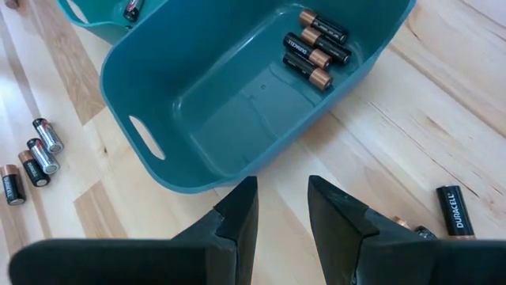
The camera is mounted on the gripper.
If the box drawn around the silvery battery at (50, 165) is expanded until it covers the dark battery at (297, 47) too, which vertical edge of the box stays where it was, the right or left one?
Left
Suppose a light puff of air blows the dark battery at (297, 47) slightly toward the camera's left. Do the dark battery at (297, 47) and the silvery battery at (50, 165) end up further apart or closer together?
Closer together
